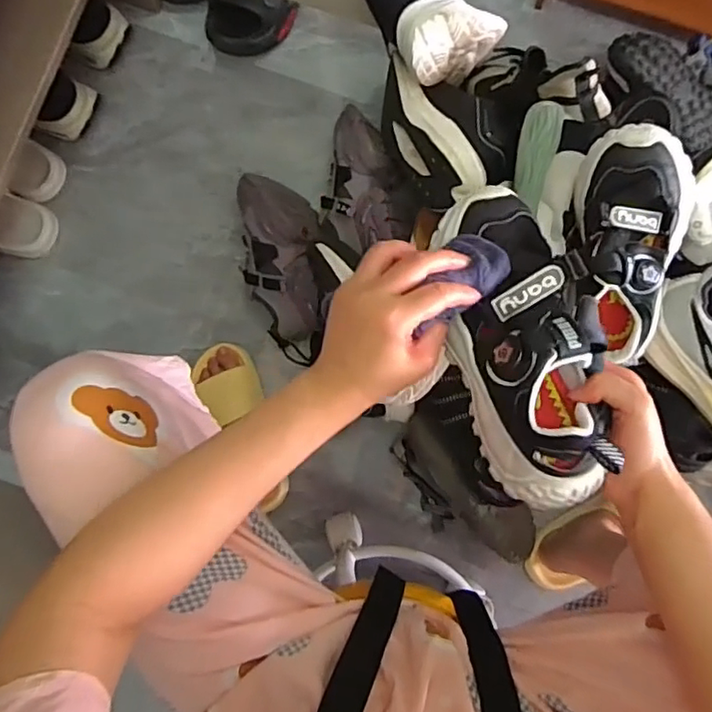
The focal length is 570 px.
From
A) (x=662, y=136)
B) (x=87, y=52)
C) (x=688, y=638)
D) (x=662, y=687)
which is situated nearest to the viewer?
(x=688, y=638)

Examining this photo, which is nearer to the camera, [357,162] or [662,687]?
[662,687]

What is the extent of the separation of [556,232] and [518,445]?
0.265 meters

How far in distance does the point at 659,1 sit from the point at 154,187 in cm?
82.2

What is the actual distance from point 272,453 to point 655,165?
0.420 metres

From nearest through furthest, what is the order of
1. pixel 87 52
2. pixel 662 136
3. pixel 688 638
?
pixel 688 638 < pixel 662 136 < pixel 87 52

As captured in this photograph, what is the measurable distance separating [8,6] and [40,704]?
2.716ft

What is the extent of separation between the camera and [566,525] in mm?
750

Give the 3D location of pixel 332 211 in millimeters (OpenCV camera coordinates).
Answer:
(-33, -202, 792)

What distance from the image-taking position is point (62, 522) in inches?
15.45

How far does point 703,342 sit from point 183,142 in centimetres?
76.1

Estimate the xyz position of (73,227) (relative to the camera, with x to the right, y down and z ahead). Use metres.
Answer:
(-0.434, -0.197, 0.870)

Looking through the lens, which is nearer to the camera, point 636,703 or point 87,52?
point 636,703

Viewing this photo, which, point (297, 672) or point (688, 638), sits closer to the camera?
point (688, 638)

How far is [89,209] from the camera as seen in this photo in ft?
2.852

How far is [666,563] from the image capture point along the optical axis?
0.382 m

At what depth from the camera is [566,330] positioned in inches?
14.86

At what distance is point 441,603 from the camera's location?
60.3 cm

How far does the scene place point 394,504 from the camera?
816mm

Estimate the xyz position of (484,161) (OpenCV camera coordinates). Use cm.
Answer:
(14.8, -22.4, 65.2)

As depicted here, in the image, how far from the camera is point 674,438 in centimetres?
64.5

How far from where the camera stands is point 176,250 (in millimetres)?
874

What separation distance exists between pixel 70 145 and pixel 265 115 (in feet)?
0.990
